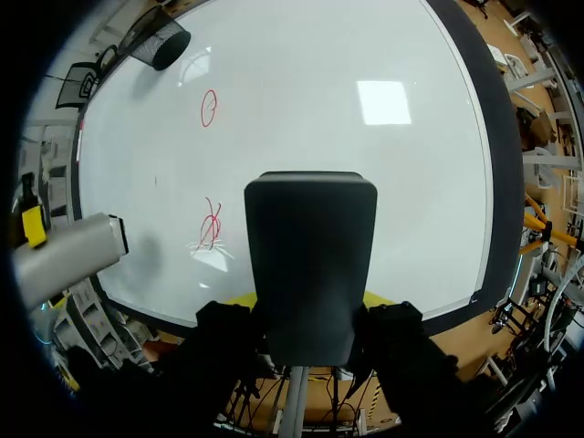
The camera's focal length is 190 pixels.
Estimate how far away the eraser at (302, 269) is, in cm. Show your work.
True size ≈ 5.1 cm
Opposite edges: (252, 269), (368, 269)
Apparent size = 368 - 252 = 116 px
Distance = focal length × true size / apparent size = 190 × 5.1 / 116 = 8.4 cm
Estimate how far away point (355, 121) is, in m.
0.17
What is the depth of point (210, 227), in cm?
20.7
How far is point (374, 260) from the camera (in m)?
0.20
